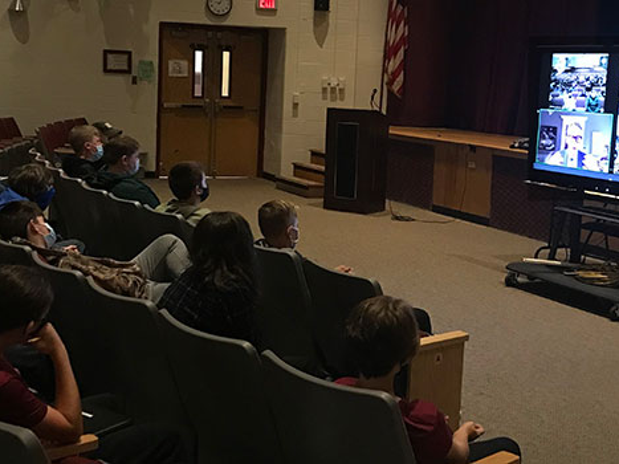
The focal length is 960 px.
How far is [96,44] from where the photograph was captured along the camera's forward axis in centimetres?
1164

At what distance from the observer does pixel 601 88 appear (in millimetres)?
6836

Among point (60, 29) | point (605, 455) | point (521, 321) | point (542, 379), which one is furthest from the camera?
point (60, 29)

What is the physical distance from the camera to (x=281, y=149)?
12.6 m

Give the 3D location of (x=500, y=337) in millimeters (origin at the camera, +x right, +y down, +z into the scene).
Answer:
(1116, 616, 5631)

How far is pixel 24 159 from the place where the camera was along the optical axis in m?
8.78

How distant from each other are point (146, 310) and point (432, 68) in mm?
10480

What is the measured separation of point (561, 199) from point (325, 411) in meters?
6.30

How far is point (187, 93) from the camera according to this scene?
1234 centimetres

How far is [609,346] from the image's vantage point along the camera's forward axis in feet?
18.1

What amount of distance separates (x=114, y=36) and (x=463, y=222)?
488 cm

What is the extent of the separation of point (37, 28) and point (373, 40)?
4.30m

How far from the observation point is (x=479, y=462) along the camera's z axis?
246 cm

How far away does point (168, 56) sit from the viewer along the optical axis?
12.1 m

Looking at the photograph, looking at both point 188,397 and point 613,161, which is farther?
point 613,161

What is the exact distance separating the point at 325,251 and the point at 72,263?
4.71 meters

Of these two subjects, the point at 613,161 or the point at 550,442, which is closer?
the point at 550,442

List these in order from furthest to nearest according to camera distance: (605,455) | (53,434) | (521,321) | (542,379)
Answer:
(521,321), (542,379), (605,455), (53,434)

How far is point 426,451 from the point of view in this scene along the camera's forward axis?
2.35 m

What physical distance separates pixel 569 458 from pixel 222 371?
1947 mm

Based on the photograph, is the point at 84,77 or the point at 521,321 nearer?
the point at 521,321

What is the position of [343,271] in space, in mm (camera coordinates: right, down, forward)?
(137, 155, 3826)

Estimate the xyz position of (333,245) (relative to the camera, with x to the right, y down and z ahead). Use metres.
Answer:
(0.21, 0.12, 8.36)
